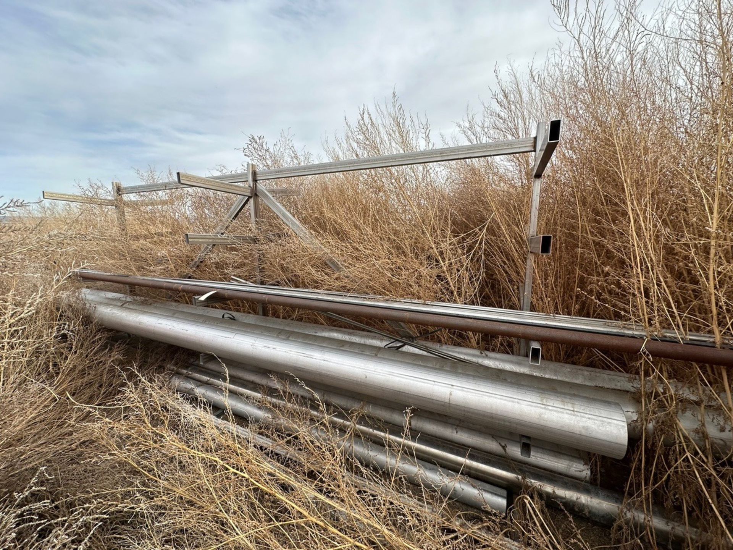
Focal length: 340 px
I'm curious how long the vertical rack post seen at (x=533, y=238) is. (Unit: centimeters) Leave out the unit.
164
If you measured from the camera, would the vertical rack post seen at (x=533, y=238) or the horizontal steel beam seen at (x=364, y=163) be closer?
vertical rack post
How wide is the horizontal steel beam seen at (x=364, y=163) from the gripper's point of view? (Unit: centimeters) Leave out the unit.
8
